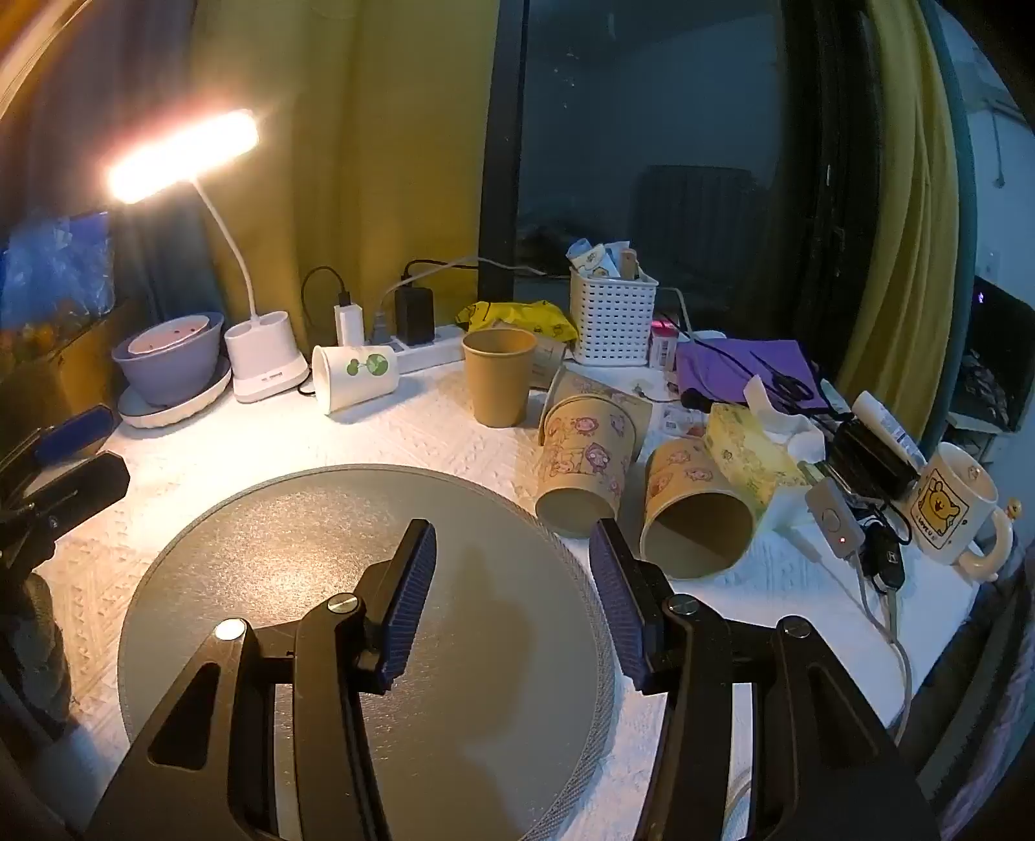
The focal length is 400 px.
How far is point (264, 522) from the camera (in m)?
0.250
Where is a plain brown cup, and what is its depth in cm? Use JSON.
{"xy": [500, 376], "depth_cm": 34.8}
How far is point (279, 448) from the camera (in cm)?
33.3
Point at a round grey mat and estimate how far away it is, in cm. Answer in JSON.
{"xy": [324, 518], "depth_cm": 26.3}
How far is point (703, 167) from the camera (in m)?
0.687
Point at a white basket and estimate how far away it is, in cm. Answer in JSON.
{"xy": [612, 317], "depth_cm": 47.5}
